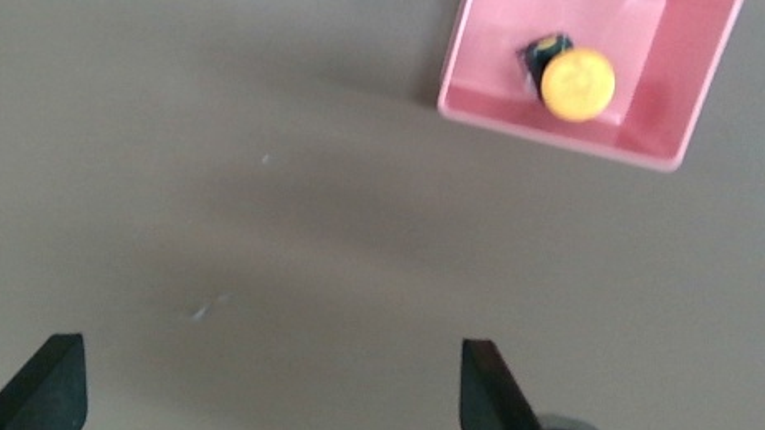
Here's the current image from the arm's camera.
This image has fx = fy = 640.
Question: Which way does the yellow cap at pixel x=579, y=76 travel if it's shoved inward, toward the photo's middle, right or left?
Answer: left

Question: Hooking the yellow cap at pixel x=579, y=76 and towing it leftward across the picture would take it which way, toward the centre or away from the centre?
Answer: toward the centre

